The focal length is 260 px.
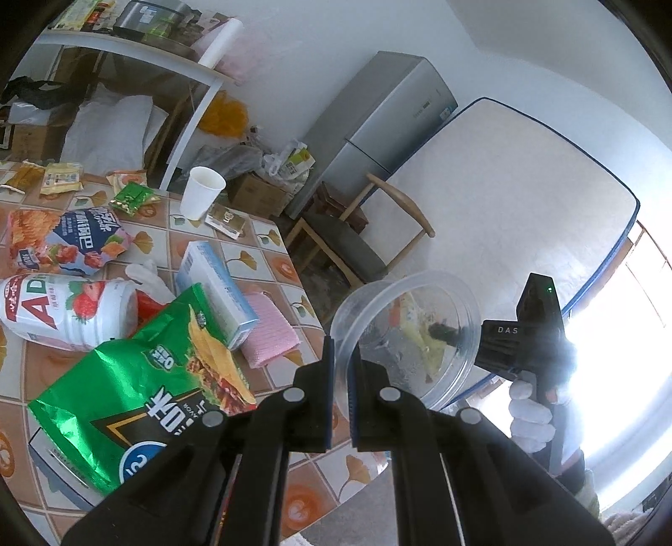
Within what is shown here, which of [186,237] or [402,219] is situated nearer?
[186,237]

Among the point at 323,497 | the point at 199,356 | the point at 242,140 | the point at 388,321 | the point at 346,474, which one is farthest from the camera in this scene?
the point at 242,140

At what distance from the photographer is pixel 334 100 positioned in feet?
5.986

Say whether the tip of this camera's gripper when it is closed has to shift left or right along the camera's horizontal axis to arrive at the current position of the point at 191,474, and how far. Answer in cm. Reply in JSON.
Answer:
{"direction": "left", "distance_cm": 3.4}

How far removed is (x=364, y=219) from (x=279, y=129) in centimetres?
118.4

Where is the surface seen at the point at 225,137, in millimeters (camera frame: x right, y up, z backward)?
(-725, 939, -1376)

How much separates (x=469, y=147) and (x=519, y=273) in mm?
958

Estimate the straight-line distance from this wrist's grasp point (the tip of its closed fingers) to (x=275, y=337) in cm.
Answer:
21.9

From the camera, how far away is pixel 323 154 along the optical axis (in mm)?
1762

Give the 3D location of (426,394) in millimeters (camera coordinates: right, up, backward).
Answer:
(54, -67, -139)

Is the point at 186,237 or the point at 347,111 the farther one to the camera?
the point at 347,111

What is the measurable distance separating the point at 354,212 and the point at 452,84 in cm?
157.8

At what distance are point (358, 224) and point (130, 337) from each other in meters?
1.440

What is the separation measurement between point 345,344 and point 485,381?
1402 millimetres

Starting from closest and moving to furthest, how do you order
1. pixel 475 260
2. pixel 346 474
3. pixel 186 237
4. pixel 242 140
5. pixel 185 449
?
pixel 185 449 < pixel 346 474 < pixel 186 237 < pixel 475 260 < pixel 242 140

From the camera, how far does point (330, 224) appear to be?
115.4 cm

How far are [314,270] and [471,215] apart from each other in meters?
1.045

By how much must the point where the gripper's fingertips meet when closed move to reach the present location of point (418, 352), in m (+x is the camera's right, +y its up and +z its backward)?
(0.049, -0.006, -0.013)

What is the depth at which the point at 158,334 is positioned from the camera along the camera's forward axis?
0.526 feet

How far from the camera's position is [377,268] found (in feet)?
3.763

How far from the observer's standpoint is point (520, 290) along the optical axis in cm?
109.8

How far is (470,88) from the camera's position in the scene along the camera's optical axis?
5.167 feet

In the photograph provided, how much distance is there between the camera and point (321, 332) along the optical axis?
0.462 meters

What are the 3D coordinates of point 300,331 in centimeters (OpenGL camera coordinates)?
(-6.0, -8.0, -41.5)

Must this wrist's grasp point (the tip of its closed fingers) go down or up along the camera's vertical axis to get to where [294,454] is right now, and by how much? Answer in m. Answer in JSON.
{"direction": "down", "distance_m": 0.161}

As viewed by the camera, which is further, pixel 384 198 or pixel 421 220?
pixel 384 198

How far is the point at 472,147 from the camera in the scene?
4.729 feet
